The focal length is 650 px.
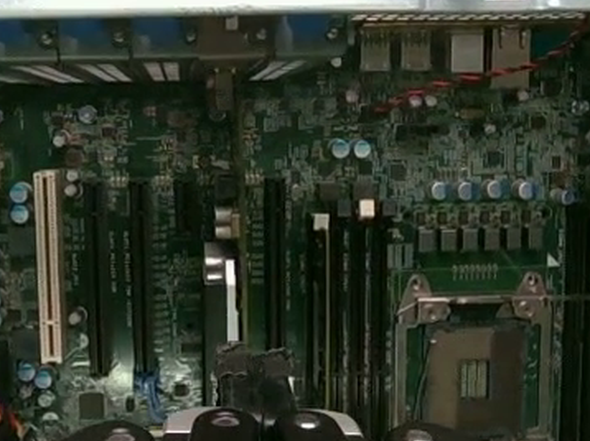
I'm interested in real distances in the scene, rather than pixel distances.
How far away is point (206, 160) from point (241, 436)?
0.652ft

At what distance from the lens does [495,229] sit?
0.31 meters

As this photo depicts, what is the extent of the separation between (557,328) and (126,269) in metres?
0.21

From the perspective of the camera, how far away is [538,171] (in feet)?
1.04

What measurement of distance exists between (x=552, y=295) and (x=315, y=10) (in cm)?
22.7

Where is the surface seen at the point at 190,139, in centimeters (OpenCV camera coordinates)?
(-4.7, -3.7, 29.0)

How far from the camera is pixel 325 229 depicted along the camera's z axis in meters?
0.28

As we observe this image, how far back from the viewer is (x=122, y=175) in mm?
287

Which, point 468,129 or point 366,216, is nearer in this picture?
point 366,216

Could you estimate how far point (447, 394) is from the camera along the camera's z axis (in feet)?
1.07

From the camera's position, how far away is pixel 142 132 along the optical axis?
28.6 centimetres

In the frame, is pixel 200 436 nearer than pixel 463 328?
Yes

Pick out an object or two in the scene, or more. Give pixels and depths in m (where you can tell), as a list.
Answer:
- bare processor socket (477, 376): 0.327 m
- gpu (221, 285)

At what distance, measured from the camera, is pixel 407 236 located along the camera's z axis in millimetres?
312

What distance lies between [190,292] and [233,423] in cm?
19.3

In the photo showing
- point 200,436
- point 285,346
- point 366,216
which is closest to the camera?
point 200,436

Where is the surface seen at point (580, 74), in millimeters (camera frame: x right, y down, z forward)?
(133, -69, 316)

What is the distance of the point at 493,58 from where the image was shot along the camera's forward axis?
10.95 inches
